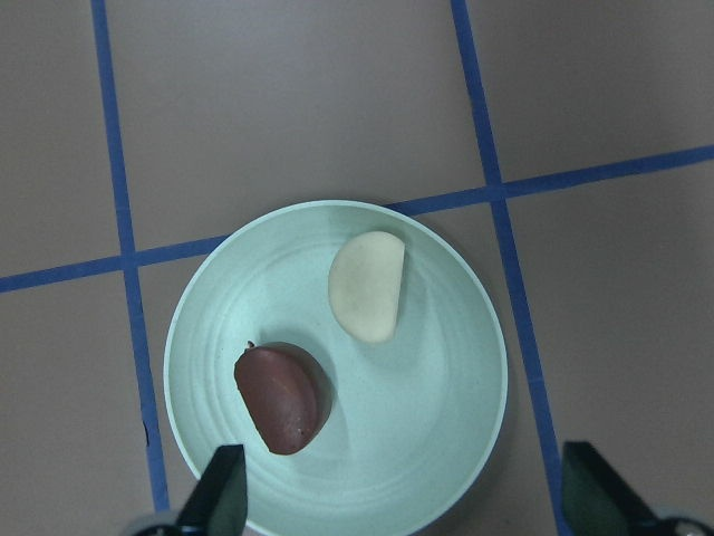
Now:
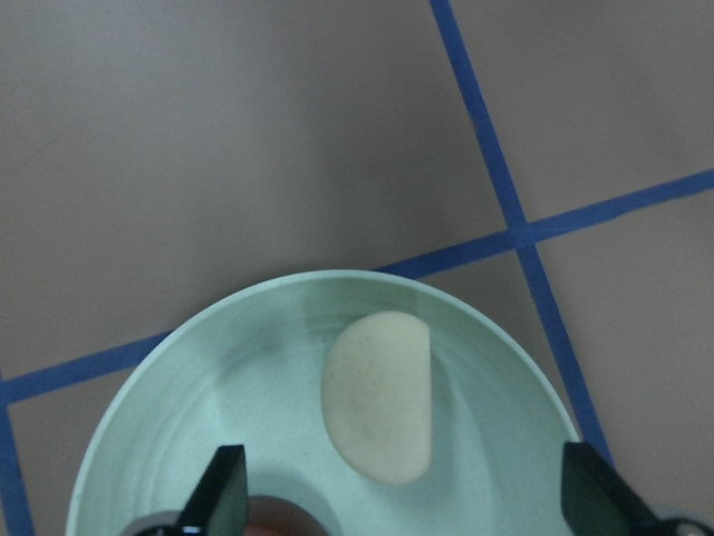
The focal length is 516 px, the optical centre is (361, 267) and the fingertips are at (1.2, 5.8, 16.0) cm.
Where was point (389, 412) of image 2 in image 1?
[370, 295]
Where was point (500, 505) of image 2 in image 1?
[448, 379]
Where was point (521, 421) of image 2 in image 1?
[469, 323]
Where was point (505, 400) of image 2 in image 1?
[461, 307]
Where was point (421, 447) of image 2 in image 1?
[387, 319]
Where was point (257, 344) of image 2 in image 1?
[294, 247]
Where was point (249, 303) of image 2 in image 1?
[288, 217]
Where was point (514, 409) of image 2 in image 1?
[466, 314]
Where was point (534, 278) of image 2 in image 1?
[501, 224]
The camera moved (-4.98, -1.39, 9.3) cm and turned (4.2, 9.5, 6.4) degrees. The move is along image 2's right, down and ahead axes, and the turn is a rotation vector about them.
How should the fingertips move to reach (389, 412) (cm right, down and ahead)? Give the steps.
Match in image 1: (370, 295)
Lens distortion: small
With the camera's turn undone = (370, 295) rotated by (-4.2, -9.5, -6.4) degrees = (289, 337)
Disparity in x = 289 - 389 = -100 px
Pixels from centre = 289 - 361 = -72 px
Depth = (focal length · move right - pixels from centre · move ahead) / disparity = (516 · (-4.98) - (-72) · 9.3) / (-100) = (-2569.68 - (-669.6)) / (-100) = -1900.08 / (-100) = 19.0 cm
Right of the camera = (x - centre x) · depth / focal length = (389 - 361) · 19.0 / 516 = 1.0 cm
Down from the camera = (y - centre y) · depth / focal length = (412 - 267) · 19.0 / 516 = 5.3 cm
From the fingertips = (right, down, depth) - fingertips = (1.0, 5.3, 19.0) - (1.2, 5.8, 16.0) = (-0.2, -0.5, 3.0) cm
Is that point where the fingertips would close? no
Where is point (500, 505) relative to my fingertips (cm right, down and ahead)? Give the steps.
Match in image 1: (448, 379)
Lens distortion: small
With the camera's turn undone = (448, 379) rotated by (-4.2, -9.5, -6.4) degrees = (377, 411)
Disparity in x = 377 - 500 = -123 px
Pixels from centre = 377 - 361 = 16 px
Depth = (focal length · move right - pixels from centre · move ahead) / disparity = (516 · (-4.98) - 16 · 9.3) / (-123) = (-2569.68 - 148.8) / (-123) = -2718.48 / (-123) = 22.1 cm
Right of the camera = (x - centre x) · depth / focal length = (500 - 361) · 22.1 / 516 = 6.0 cm
Down from the camera = (y - centre y) · depth / focal length = (505 - 267) · 22.1 / 516 = 10.2 cm
From the fingertips = (right, down, depth) - fingertips = (6.0, 10.2, 22.1) - (1.2, 5.8, 16.0) = (4.8, 4.4, 6.1) cm
Is that point where the fingertips would close? no
